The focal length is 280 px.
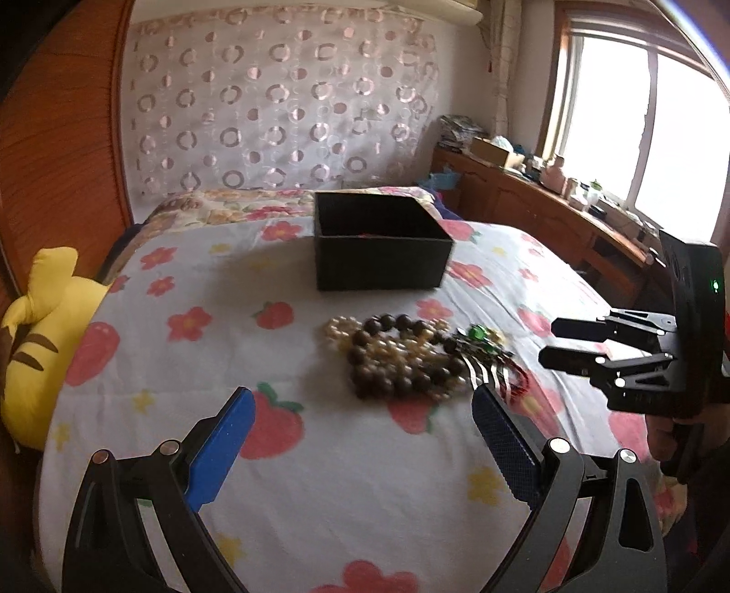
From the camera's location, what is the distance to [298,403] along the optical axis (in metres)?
0.171

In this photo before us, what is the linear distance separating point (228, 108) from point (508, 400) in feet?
6.920

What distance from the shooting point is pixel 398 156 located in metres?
1.958

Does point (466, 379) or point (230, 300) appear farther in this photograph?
point (230, 300)

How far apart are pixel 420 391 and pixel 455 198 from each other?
197.6 centimetres

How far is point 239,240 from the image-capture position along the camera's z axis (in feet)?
1.061

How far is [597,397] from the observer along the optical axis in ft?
0.621

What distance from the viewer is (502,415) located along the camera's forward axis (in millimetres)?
83

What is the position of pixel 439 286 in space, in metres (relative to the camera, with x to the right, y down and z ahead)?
(0.077, -0.025, 0.284)

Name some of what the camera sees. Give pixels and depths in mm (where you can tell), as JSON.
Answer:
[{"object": "black open box", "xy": [381, 247], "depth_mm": 240}, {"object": "yellow plush toy", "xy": [37, 329]}, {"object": "wooden cabinet", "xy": [548, 219], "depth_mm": 1221}]

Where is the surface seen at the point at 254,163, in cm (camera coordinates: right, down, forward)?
(-78.6, -104.0, 169.4)

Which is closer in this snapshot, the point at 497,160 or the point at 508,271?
the point at 508,271

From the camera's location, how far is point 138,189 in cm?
142.7

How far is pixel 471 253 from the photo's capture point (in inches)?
14.39

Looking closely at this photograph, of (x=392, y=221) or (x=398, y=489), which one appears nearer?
(x=398, y=489)

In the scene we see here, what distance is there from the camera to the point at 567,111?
1.221m

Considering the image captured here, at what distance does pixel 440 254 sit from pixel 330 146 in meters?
1.945

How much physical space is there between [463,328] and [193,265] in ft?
0.962
